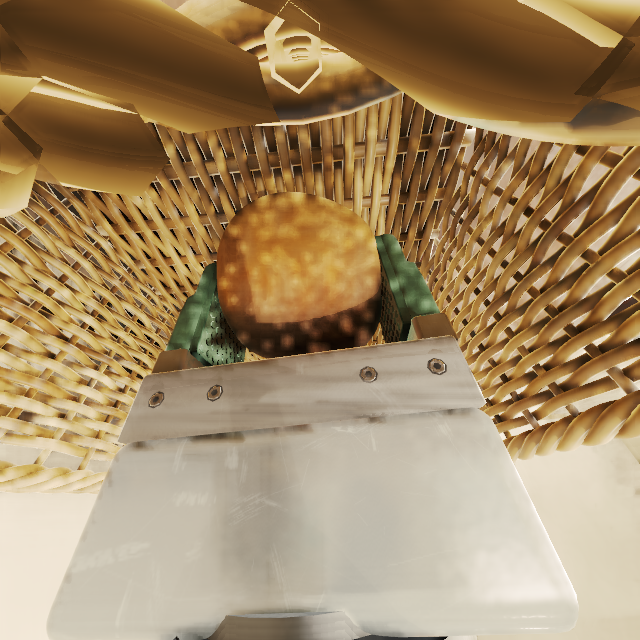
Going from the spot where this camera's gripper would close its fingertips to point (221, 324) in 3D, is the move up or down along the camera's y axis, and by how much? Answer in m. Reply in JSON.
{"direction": "down", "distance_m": 0.025}

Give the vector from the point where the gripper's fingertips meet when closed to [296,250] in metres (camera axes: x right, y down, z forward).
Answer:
(0.001, 0.000, -0.050)

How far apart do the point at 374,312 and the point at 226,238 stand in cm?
6.6

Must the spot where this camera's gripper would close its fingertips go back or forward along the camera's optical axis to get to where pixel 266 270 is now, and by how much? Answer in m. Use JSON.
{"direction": "back", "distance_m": 0.049}

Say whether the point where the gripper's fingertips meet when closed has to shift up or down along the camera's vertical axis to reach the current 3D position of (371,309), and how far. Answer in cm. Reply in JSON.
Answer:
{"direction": "down", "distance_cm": 1.9}

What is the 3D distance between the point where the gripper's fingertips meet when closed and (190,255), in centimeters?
8.2

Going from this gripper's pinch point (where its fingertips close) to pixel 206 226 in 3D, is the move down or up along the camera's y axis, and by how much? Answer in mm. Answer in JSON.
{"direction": "up", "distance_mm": 35}

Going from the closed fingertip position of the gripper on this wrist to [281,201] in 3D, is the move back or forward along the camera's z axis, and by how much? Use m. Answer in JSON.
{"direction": "back", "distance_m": 0.044}

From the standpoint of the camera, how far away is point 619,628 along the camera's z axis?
306.7 cm

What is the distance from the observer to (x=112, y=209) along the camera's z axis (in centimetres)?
13.0

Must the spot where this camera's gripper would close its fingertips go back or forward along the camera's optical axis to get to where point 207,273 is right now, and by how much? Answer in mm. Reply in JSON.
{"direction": "back", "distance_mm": 17}

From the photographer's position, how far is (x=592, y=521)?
144.17 inches

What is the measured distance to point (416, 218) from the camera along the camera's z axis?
14.4 centimetres

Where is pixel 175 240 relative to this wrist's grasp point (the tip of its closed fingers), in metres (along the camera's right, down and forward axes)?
(-0.081, -0.026, 0.018)

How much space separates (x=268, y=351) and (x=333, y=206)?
64 mm

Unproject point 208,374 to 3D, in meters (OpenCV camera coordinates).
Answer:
(-0.033, 0.016, 0.071)

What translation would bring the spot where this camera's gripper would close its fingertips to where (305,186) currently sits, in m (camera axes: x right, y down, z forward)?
(0.001, -0.048, -0.002)

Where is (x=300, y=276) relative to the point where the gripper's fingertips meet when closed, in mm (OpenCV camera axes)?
(2, 9, -50)

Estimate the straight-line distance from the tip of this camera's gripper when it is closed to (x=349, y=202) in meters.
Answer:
0.051

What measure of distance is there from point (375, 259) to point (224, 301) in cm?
6.2
